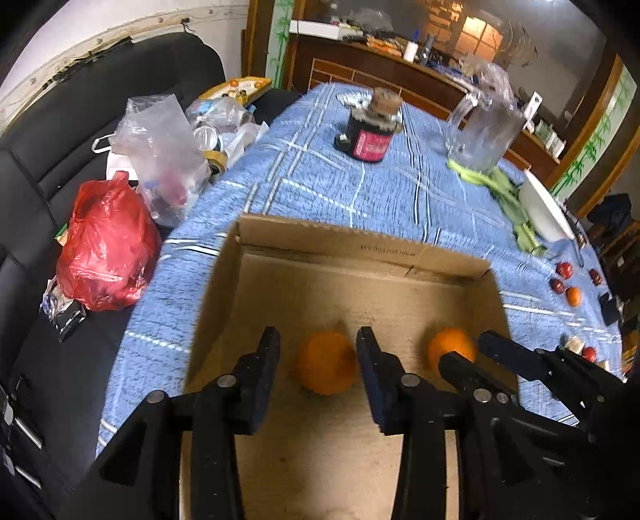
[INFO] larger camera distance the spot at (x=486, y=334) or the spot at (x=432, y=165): The spot at (x=432, y=165).
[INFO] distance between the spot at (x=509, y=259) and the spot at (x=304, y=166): 26.4 cm.
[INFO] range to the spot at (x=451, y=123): 26.8 cm.
